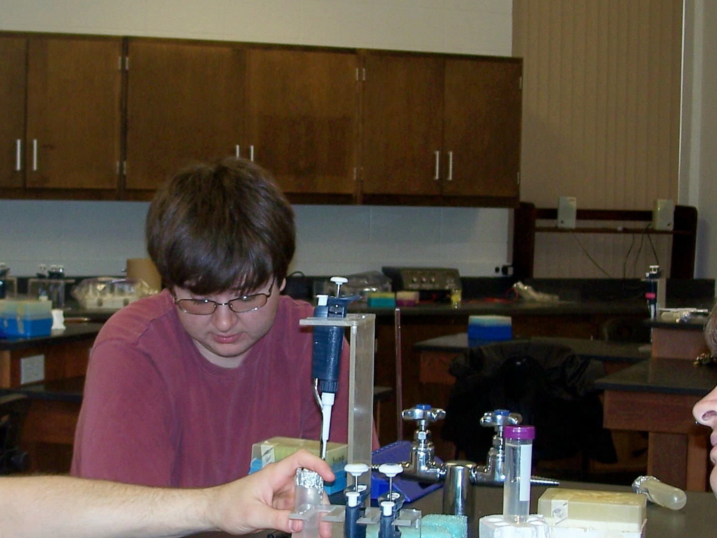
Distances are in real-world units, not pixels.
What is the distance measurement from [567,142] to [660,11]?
1.00 m

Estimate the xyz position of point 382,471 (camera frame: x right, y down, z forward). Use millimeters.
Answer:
(31, 263, 1768)

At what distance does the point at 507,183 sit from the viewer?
24.4 feet

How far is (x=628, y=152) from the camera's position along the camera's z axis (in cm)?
831

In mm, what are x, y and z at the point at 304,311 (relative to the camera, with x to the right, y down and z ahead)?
(-104, 81, 2608)

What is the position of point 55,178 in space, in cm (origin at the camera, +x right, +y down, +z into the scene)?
(-143, -43, 636)

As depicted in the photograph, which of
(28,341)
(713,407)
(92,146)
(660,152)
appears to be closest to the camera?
(713,407)

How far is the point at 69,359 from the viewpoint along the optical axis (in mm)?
5398

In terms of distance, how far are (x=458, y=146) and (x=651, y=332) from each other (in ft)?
5.00

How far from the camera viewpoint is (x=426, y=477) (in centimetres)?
209

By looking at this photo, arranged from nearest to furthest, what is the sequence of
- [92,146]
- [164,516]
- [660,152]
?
[164,516]
[92,146]
[660,152]

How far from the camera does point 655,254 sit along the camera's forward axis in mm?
8429

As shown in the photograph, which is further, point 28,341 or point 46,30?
point 46,30

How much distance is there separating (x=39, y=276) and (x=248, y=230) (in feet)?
14.9

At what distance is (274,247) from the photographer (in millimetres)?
2320

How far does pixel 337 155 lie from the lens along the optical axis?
6999mm

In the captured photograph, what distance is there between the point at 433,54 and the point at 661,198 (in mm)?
1996

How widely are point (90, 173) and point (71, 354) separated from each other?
1292mm

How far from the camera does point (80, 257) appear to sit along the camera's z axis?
22.5 feet

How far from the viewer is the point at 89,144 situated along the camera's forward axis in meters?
6.41

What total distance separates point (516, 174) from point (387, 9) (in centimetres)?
113

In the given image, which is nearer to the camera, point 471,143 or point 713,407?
point 713,407
